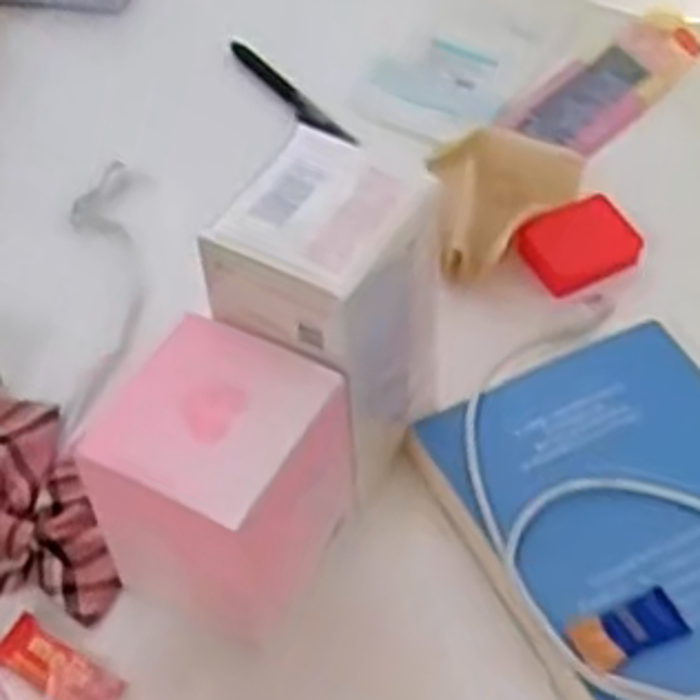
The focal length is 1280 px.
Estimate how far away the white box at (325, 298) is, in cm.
59.7
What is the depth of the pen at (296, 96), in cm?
81.5
